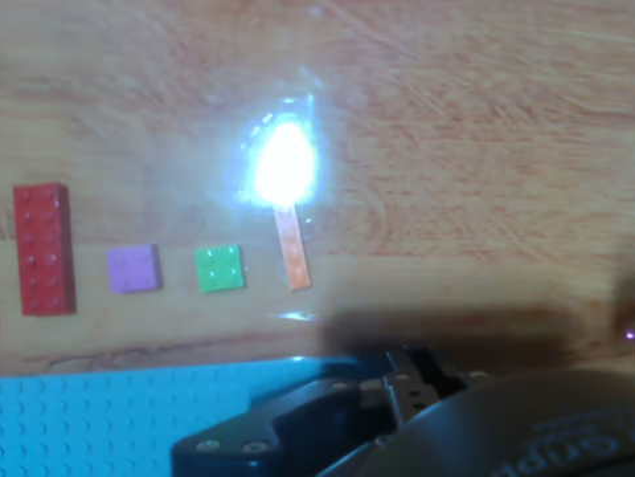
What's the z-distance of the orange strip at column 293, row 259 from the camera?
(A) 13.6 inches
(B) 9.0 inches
(B)

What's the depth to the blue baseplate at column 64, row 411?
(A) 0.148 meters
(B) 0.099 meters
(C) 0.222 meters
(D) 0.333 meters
(C)

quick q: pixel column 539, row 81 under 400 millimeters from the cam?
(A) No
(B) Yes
(B)

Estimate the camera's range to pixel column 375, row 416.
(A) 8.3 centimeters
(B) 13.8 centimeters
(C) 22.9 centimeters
(B)

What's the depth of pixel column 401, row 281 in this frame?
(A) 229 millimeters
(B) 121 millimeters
(A)

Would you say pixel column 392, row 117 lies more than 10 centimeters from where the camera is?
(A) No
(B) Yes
(B)

